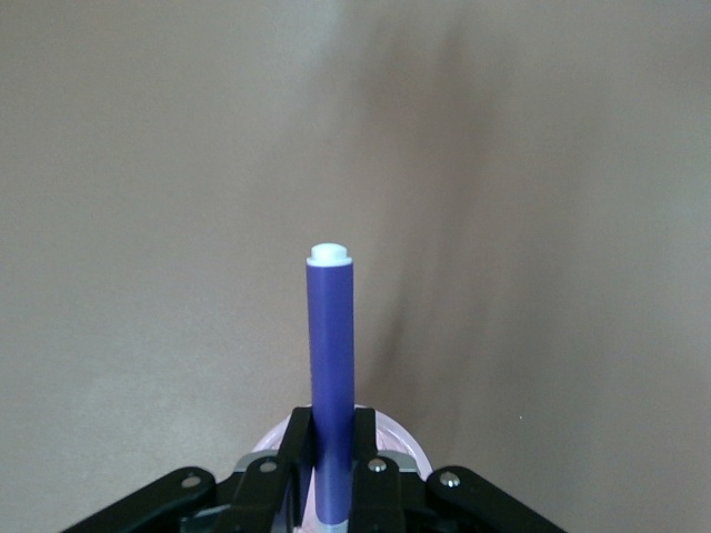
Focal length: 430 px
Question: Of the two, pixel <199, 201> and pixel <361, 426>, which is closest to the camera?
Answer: pixel <361, 426>

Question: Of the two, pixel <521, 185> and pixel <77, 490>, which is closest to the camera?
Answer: pixel <77, 490>

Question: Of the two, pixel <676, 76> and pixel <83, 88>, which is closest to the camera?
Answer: pixel <83, 88>

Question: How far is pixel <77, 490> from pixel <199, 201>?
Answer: 19.5cm

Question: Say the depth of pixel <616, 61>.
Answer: 38.1cm

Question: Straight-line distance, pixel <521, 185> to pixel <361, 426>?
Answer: 26.3cm

